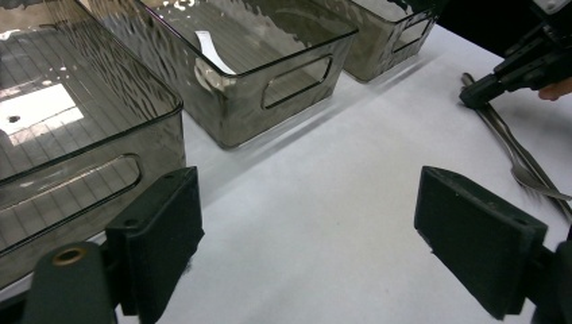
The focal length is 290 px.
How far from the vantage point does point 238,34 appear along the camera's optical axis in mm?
370

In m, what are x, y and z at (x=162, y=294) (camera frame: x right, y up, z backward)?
(-0.030, -0.032, -0.071)

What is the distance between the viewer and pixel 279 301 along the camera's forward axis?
183 mm

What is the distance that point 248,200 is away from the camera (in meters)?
0.22

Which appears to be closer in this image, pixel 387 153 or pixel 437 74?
pixel 387 153

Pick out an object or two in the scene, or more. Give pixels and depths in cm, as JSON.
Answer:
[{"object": "fork", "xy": [524, 168], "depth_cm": 30.3}]

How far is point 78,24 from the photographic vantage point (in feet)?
0.80

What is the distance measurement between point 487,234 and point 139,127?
0.15 meters

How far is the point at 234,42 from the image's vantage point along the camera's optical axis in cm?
35.7

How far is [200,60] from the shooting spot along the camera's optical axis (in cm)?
20.4

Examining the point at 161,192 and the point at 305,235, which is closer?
the point at 161,192

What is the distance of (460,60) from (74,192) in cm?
50.7

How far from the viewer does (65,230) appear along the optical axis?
0.532ft

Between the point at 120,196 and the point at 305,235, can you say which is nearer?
the point at 120,196

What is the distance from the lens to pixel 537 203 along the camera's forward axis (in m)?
0.28

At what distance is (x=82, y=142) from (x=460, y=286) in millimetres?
305

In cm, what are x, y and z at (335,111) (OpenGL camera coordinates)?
(5.2, 5.4, -31.0)

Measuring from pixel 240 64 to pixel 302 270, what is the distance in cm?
23.6
